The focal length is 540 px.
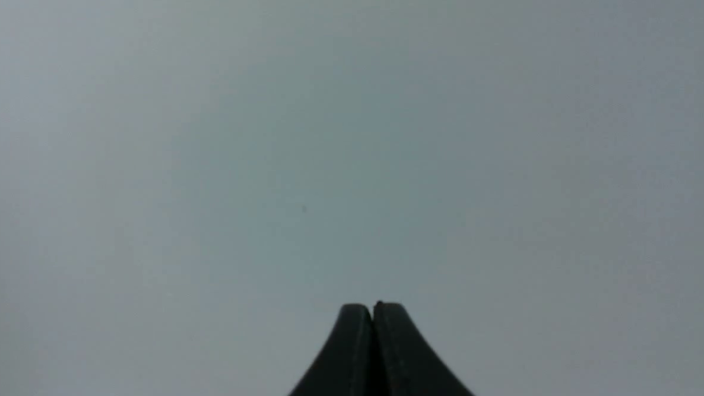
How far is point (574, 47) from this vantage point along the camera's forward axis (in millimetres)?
419

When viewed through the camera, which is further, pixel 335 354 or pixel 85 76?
pixel 85 76

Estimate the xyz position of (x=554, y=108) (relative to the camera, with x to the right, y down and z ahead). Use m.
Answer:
(0.160, -0.071, 0.428)

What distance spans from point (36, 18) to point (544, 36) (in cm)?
42.0

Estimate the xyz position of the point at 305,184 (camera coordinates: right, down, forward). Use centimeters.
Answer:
(-3.9, -1.1, 46.0)

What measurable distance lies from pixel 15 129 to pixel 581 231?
1.627 ft

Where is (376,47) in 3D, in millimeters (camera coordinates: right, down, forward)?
(19, -121, 434)

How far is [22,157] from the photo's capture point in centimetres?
48.6

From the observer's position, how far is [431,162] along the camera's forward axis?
44.5 cm

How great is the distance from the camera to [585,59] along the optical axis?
16.53 inches

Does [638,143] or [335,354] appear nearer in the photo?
[335,354]

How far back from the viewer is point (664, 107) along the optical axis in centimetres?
42.1

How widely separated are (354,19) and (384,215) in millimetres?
162

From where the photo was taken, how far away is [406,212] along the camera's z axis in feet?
1.492

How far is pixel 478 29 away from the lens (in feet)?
1.393

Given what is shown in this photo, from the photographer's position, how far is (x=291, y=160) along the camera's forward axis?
1.502ft

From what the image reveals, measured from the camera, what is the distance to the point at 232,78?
45.1cm

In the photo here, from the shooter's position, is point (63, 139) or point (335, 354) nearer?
point (335, 354)

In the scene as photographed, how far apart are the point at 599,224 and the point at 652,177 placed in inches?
2.13

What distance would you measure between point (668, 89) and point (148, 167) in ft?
1.412

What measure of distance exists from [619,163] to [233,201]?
32.0 centimetres
